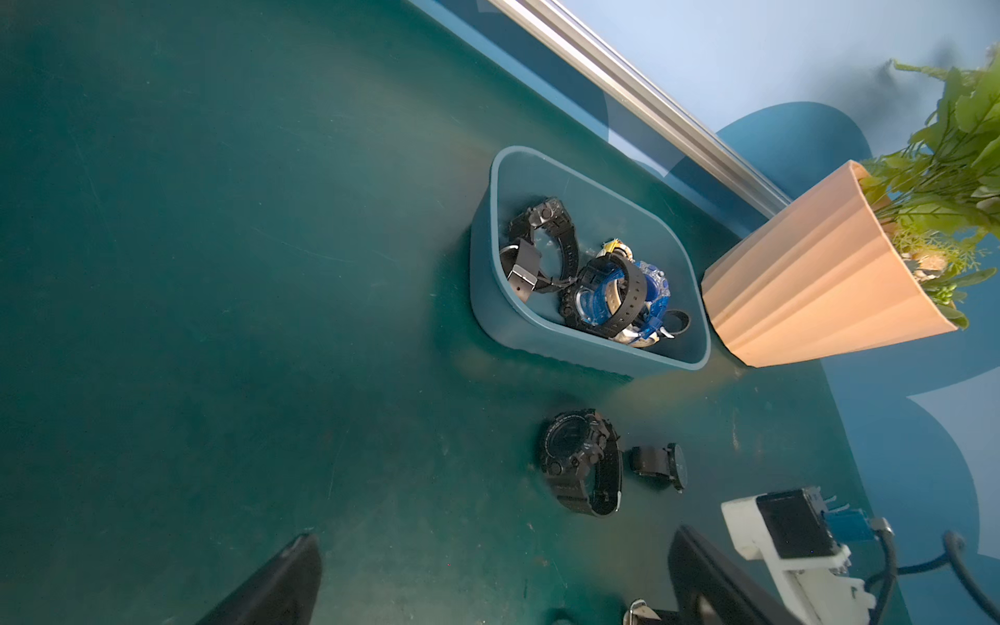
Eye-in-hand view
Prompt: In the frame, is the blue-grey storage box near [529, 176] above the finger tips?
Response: Yes.

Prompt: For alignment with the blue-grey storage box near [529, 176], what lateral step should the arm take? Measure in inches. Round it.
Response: 1 in right.

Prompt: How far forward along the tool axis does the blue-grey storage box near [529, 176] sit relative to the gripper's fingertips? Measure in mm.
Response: 265 mm.

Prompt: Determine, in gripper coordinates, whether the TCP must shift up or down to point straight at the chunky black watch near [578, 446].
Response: Down.

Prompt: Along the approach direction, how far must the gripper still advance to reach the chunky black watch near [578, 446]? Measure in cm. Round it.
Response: 12 cm.

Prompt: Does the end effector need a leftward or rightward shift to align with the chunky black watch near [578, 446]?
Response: Right.

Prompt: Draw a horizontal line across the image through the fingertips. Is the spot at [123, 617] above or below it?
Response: Below.

